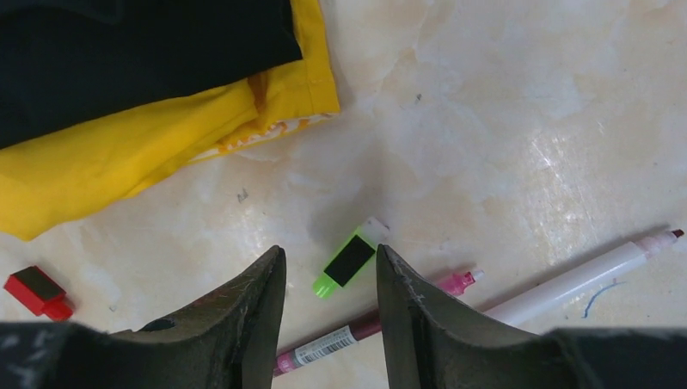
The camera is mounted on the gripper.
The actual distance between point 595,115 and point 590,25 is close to 0.032 m.
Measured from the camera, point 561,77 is 0.137 m away.
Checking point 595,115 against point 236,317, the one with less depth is point 236,317.
